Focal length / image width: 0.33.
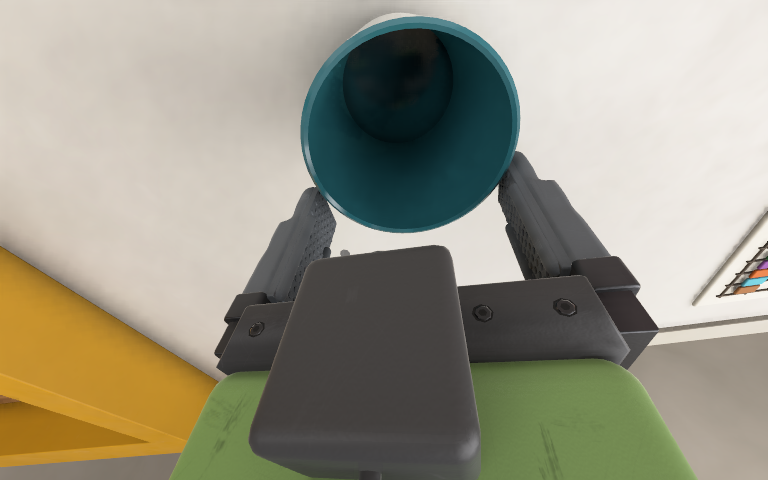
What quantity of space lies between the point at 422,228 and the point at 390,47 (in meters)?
0.122

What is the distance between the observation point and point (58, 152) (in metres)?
0.230

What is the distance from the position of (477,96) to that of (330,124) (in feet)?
0.263

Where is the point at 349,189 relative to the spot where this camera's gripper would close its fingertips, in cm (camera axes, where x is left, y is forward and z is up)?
(3.2, -0.5, 0.1)

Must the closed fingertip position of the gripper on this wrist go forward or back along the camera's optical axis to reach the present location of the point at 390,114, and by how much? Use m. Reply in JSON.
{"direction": "forward", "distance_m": 0.049}

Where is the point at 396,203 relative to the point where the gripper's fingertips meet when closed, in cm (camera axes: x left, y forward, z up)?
(0.7, 0.6, -0.5)

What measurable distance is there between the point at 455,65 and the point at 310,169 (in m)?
0.121

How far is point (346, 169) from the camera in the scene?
0.160m

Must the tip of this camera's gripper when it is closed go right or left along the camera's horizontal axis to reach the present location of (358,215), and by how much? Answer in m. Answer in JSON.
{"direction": "left", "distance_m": 0.027}

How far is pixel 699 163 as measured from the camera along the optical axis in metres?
0.242

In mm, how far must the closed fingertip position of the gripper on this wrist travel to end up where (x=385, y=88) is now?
88

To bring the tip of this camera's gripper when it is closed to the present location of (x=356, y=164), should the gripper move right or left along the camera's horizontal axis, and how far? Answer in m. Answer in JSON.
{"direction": "left", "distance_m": 0.031}

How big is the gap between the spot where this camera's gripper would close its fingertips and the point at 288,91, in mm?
125

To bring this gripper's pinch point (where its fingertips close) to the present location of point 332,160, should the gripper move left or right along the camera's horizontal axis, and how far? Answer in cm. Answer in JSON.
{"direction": "left", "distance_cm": 4.1}

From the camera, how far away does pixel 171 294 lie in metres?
0.357

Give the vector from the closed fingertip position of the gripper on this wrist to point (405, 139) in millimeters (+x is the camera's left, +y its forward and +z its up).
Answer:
(-3, 61, 52)

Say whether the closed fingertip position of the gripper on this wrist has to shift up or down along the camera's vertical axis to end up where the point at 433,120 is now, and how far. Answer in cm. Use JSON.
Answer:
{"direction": "up", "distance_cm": 6.2}

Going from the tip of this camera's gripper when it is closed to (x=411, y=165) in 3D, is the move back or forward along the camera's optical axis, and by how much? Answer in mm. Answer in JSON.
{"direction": "forward", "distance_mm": 36}

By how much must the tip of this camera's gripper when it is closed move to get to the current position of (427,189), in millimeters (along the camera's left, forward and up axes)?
(-12, 11, 4)

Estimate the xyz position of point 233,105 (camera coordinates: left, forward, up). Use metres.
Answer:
(0.112, 0.208, 0.100)
